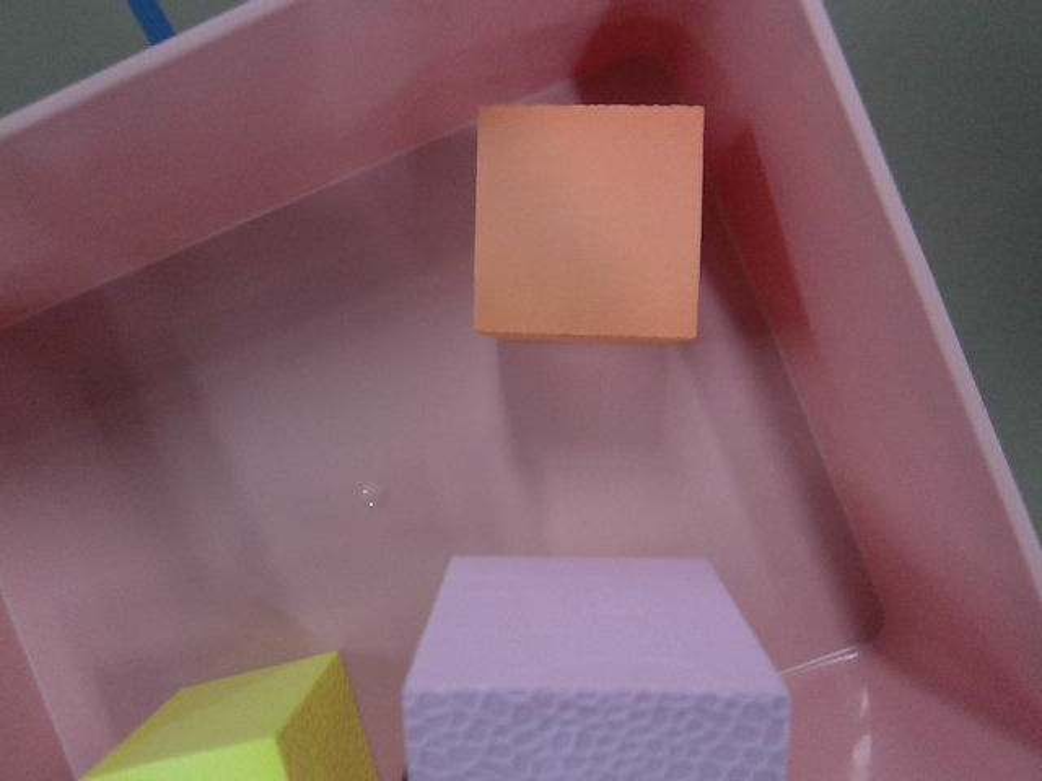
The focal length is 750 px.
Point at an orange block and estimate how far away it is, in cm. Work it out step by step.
Pixel: (588, 231)
Endpoints: (586, 337), (590, 106)
Apparent size = √((590 − 586)² + (337 − 106)²) = 231 px
Actual size ≈ 6.3 cm
Distance from the camera = focal length × actual size ÷ apparent size = 750 × 6.3 ÷ 231 = 20.5 cm
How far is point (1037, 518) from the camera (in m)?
0.255
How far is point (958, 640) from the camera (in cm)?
20.9
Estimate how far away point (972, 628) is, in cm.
19.7
